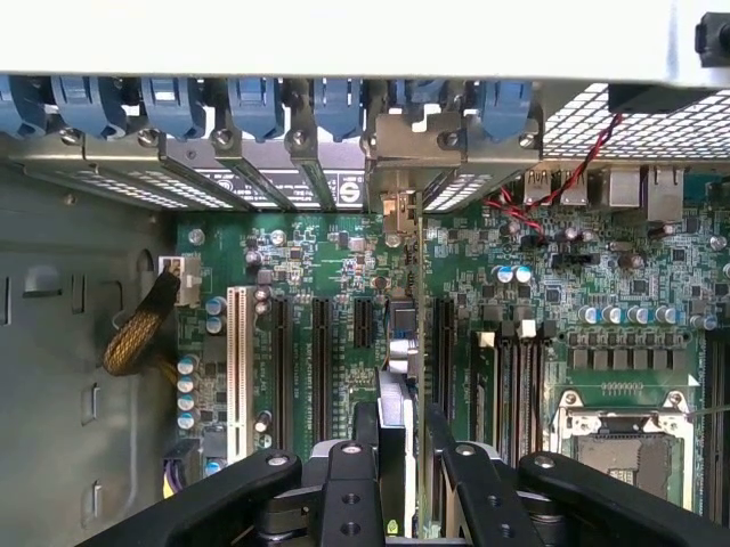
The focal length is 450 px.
From the viewpoint of this photo, the gpu at (396, 438) is 122 millimeters away.
Weighing the spot at pixel (337, 359) against the spot at pixel (51, 421) for camera distance, the nearer is the spot at pixel (51, 421).
The spot at pixel (277, 160) and the motherboard at (548, 296) are 161 millimeters apart.
As the crow flies, the spot at pixel (153, 313) to the gpu at (396, 438) is 103 millimeters.
The Euclidean distance from the spot at pixel (337, 359) to the spot at pixel (683, 253) measures 189 millimeters.
The camera depth at the motherboard at (548, 296) is 230 millimeters.
The estimated depth of the spot at pixel (683, 253) from the camera is 232 millimeters.
From where the picture was taken, the spot at pixel (586, 239) is about 219 millimeters away.
